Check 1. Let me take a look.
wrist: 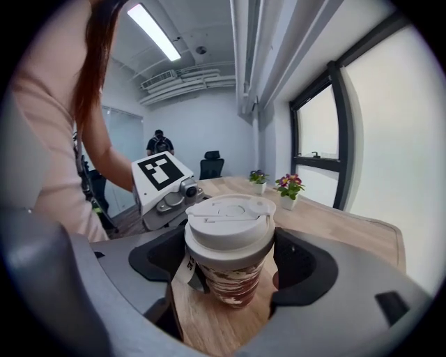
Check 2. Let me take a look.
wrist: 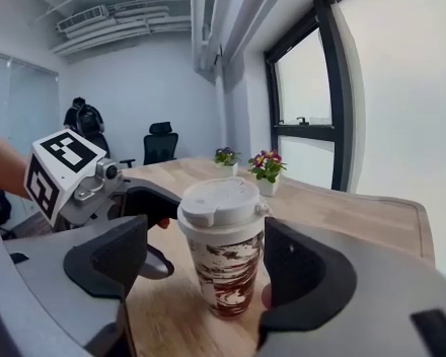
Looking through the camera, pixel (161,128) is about 2.02 m away.
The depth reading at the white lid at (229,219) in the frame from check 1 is 0.09 m.
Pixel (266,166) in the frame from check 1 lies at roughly 2.06 m from the camera.
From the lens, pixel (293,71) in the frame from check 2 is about 1.12 m away.
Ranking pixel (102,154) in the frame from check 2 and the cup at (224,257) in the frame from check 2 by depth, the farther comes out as pixel (102,154) in the frame from check 2.
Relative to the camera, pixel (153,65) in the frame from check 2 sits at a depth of 2.08 m.
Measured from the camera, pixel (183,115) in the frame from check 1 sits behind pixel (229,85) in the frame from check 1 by 0.45 m.
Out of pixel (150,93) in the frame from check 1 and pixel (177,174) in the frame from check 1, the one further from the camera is pixel (150,93) in the frame from check 1.
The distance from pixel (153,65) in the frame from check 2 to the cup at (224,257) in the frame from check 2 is 3.09 m.
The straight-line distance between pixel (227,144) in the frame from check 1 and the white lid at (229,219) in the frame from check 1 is 2.69 m.
